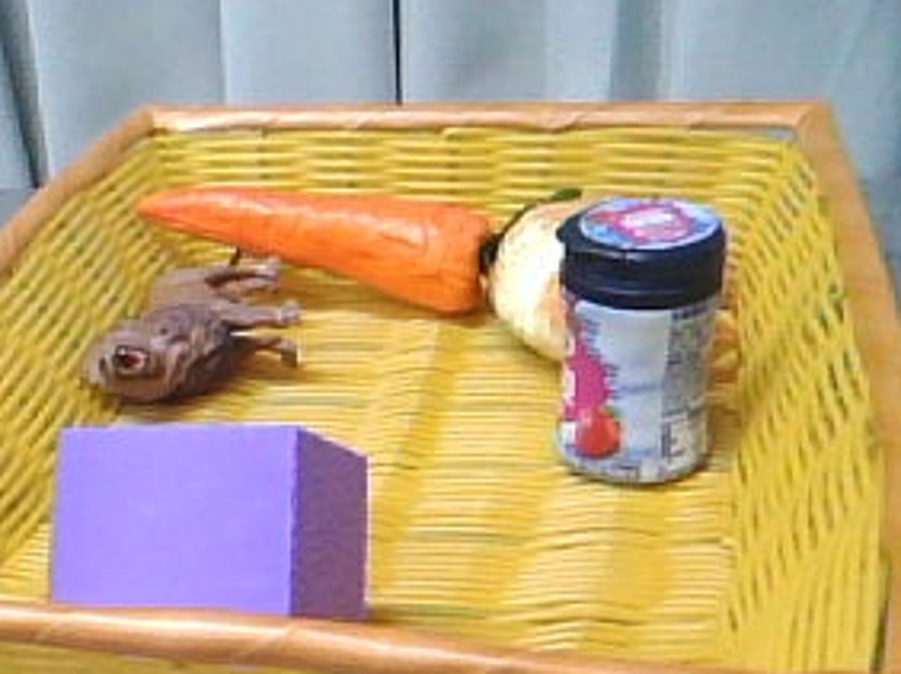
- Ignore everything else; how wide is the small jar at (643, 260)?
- 4.1 cm.
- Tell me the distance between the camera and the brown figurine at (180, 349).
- 54.9 cm.
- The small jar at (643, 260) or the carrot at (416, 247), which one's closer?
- The small jar.
